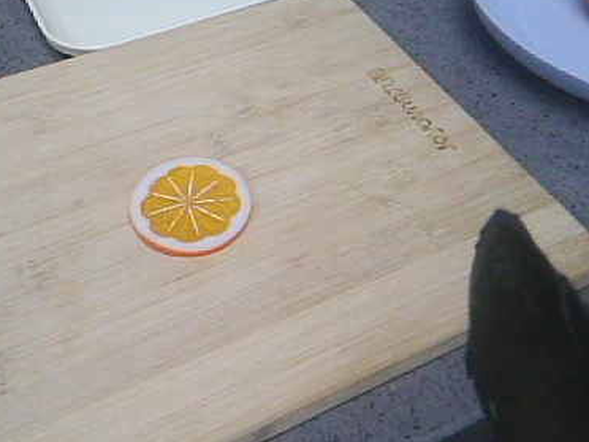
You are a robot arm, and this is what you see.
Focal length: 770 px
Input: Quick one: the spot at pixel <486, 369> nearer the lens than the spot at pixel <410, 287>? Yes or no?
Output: Yes
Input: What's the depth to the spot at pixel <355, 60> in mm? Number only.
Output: 434
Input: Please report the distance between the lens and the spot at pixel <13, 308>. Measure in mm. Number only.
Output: 324
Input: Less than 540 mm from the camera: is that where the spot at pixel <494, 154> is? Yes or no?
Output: Yes
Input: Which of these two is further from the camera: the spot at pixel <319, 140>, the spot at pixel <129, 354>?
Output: spot at pixel <319, 140>
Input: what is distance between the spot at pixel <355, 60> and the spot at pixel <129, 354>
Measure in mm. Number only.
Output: 212
